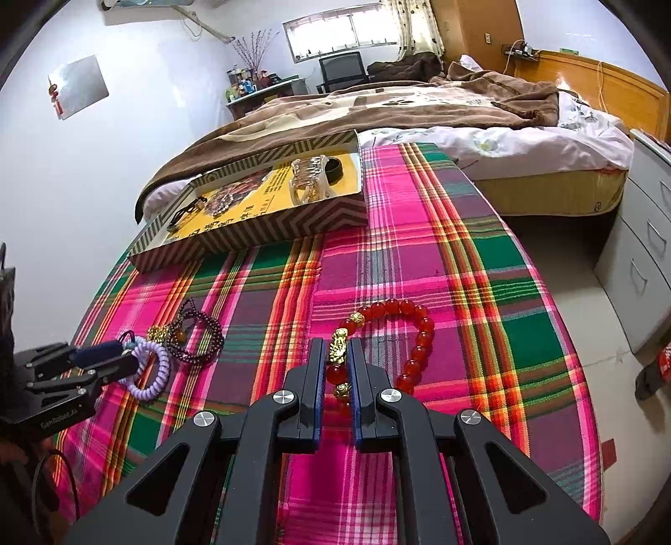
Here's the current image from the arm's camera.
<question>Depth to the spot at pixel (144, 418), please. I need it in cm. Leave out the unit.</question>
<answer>14.2</answer>
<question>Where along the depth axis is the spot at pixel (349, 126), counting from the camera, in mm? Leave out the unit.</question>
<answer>684</answer>
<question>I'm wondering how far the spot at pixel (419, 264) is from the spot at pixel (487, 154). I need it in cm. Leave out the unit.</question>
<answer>52.5</answer>
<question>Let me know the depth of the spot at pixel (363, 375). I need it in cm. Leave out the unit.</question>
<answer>9.1</answer>
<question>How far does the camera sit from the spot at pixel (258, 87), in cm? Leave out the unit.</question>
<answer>208.8</answer>
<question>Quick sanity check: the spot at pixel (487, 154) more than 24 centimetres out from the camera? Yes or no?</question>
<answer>Yes</answer>
